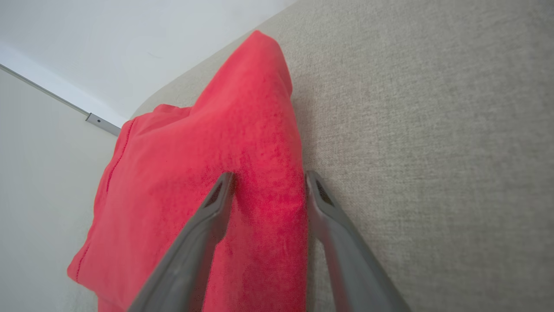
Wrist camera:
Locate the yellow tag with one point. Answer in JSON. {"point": null}
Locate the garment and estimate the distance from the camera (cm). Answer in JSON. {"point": [195, 173], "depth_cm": 14.0}
